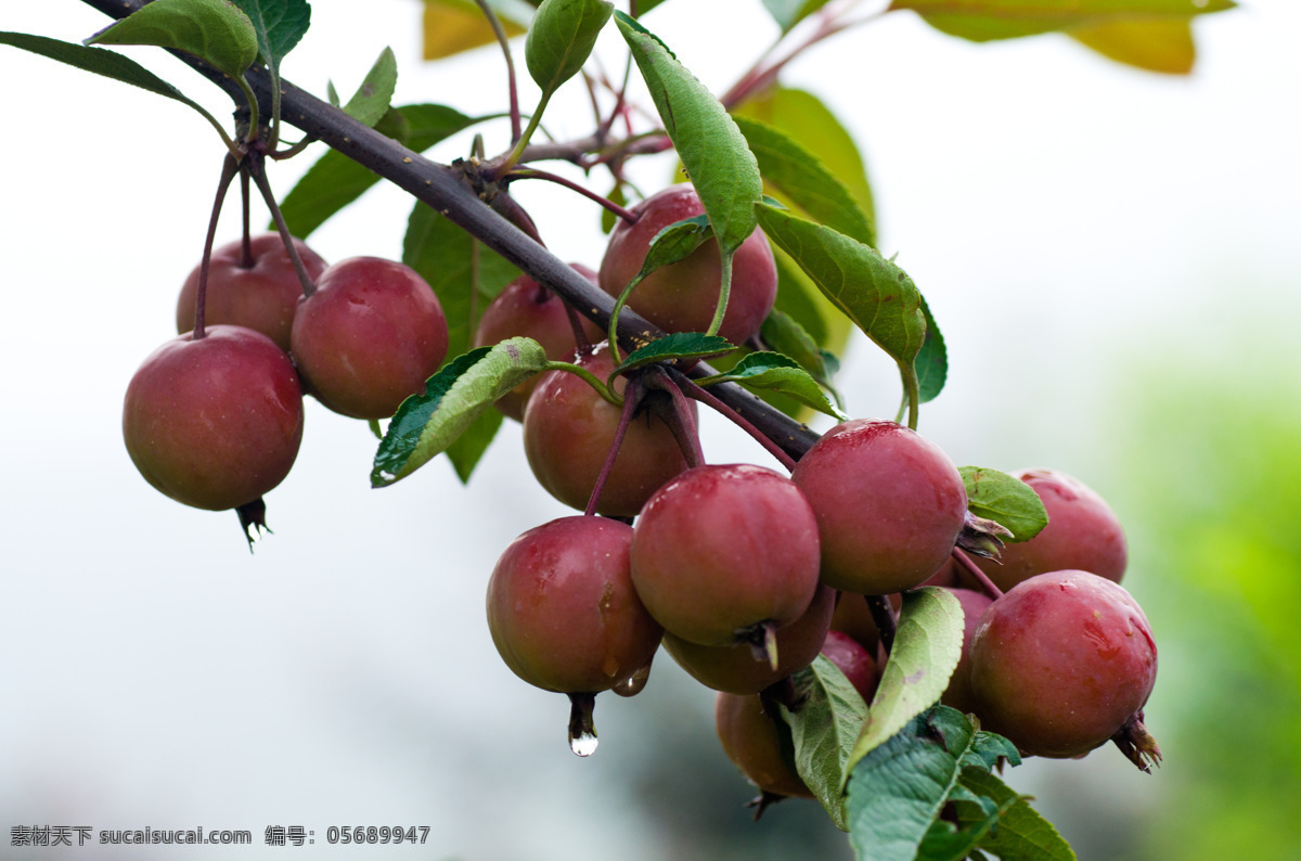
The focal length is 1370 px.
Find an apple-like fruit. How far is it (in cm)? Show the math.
Location: (215, 418)
Endpoints: (151, 483), (280, 349)
Size in the image = √((280 − 151)² + (483 − 349)²) = 186 px
Real size ≈ 3.1 cm
Depth = focal length × real size ÷ size in the image = 1370 × 3.1 ÷ 186 = 22.8 cm
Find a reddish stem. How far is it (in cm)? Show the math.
Location: (207, 242)
Endpoints: (193, 338), (229, 154)
Size in the image = √((229 − 193)² + (338 − 154)²) = 187 px
Real size ≈ 3.3 cm
Depth = focal length × real size ÷ size in the image = 1370 × 3.3 ÷ 187 = 24.2 cm
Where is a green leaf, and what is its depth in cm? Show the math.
Location: (700, 137)
Endpoints: (619, 12), (749, 233)
Size in the image = √((749 − 619)² + (233 − 12)²) = 256 px
Real size ≈ 3.8 cm
Depth = focal length × real size ÷ size in the image = 1370 × 3.8 ÷ 256 = 20.3 cm
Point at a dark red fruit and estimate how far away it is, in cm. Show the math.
Location: (1061, 664)
Endpoints: (988, 729), (1133, 600)
Size in the image = √((1133 − 988)² + (729 − 600)²) = 194 px
Real size ≈ 2.9 cm
Depth = focal length × real size ÷ size in the image = 1370 × 2.9 ÷ 194 = 20.5 cm
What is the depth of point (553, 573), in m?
0.196
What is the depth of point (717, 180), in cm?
20.2
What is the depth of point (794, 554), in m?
0.185
